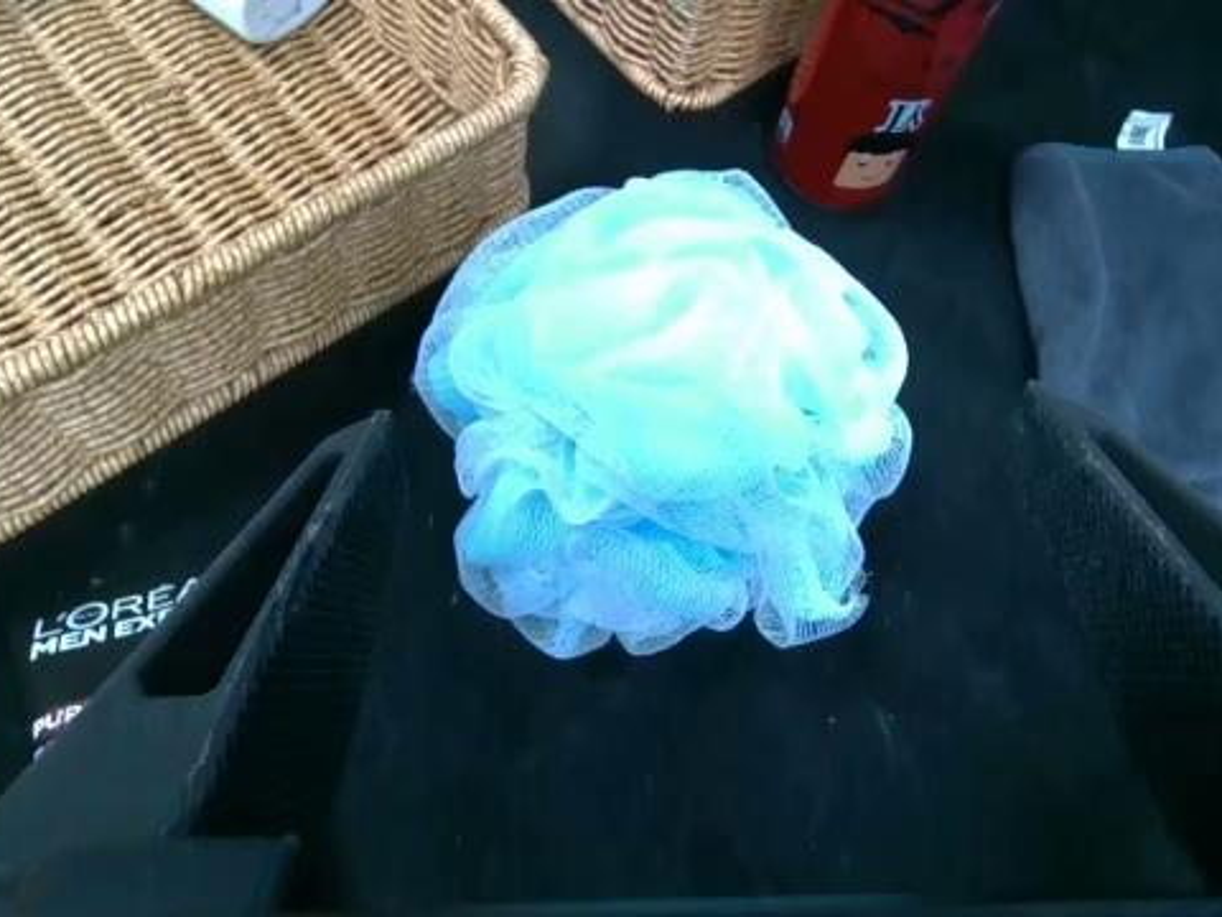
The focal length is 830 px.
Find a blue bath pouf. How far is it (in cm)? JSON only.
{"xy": [670, 408], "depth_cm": 19.6}
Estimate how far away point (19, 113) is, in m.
0.300
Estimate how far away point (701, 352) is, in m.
0.197
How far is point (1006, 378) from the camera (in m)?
0.330
